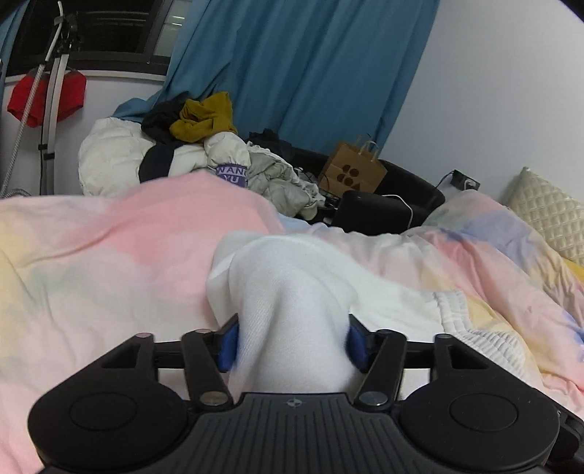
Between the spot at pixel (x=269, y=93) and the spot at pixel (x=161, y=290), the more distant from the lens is the spot at pixel (x=269, y=93).
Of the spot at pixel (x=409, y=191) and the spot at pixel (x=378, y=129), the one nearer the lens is the spot at pixel (x=409, y=191).
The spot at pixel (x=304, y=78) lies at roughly 4.2 feet from the camera.
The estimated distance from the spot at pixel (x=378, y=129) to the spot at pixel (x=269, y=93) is 2.8 feet.
